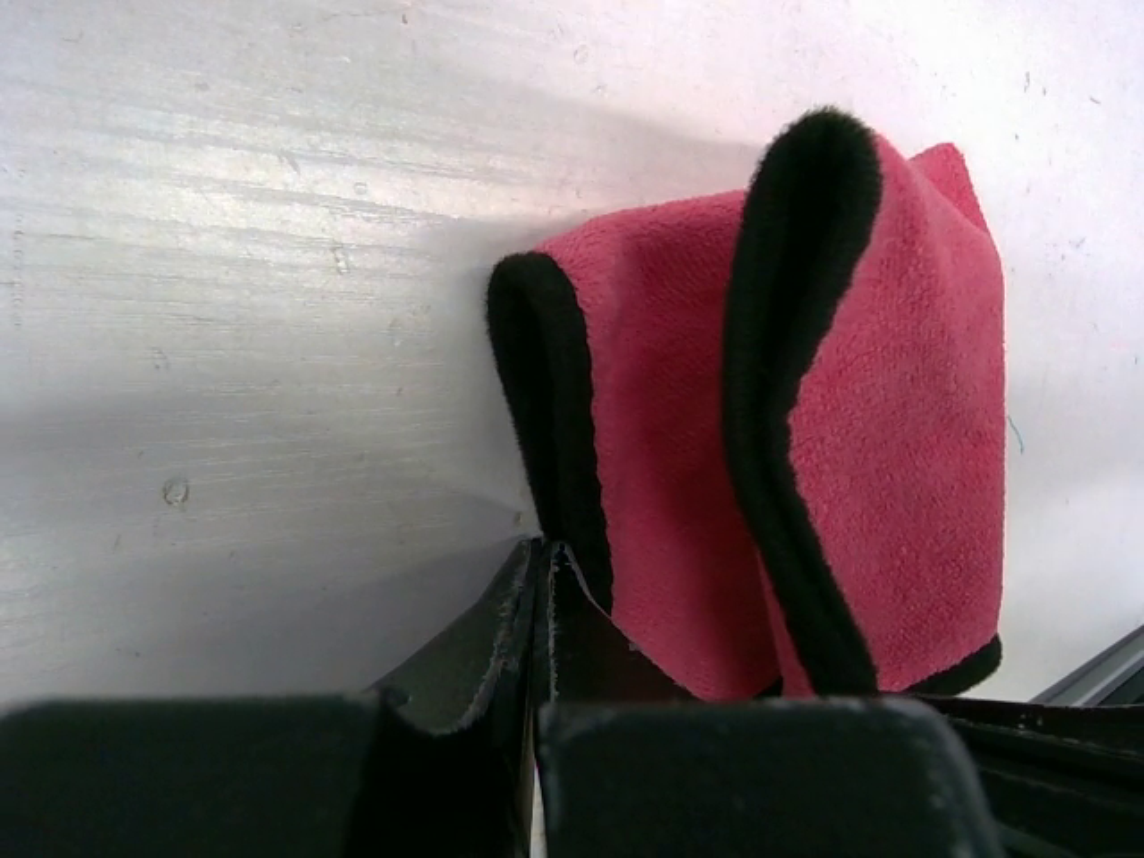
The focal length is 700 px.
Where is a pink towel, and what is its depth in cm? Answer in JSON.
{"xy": [805, 322], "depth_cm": 10.9}
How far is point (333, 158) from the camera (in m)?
0.117
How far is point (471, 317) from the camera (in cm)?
13.6
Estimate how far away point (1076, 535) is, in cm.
33.9
